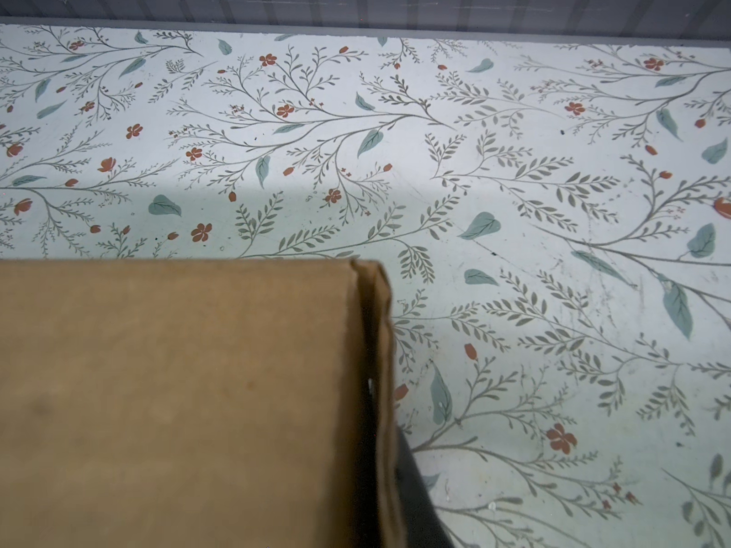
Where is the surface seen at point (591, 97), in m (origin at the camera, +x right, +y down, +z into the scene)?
(0.199, -0.146, 0.262)

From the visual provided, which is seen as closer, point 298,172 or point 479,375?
point 479,375

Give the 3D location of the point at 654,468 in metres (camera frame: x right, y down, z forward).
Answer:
(0.156, 0.098, 0.164)

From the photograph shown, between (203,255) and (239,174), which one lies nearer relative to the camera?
(203,255)

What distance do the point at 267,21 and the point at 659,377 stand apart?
493mm

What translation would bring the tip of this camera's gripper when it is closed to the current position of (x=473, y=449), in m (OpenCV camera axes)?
(0.060, 0.045, 0.080)

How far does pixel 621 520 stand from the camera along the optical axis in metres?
0.157

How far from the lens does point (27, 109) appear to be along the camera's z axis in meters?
0.323

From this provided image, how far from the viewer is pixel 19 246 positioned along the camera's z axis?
25.9cm

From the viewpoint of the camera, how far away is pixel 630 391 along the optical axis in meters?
0.178

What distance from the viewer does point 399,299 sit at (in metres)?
0.212

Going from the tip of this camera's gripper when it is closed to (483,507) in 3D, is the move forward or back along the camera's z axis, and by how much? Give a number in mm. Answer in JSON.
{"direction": "forward", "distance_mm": 70}

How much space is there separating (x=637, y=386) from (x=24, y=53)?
0.659 metres

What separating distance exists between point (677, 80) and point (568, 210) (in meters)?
0.172

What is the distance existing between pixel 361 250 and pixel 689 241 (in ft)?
0.752

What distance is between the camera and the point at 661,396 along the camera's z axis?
0.175m

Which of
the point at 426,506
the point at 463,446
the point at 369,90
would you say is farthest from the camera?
the point at 369,90

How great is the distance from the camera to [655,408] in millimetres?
173

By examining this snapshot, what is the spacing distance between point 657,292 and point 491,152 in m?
0.147

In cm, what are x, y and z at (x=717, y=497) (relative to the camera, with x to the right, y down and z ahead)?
(18.2, 10.8, 15.7)

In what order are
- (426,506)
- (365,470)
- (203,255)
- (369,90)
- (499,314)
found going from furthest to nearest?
(369,90) → (203,255) → (499,314) → (365,470) → (426,506)

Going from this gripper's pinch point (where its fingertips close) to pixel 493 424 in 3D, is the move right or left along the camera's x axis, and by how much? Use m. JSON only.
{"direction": "right", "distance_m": 0.073}

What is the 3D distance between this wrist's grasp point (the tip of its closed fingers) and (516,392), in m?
0.127

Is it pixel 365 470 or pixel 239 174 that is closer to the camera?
pixel 365 470

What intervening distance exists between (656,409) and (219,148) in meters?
0.364

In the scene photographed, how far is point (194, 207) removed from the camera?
0.258 meters

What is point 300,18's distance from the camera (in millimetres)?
362
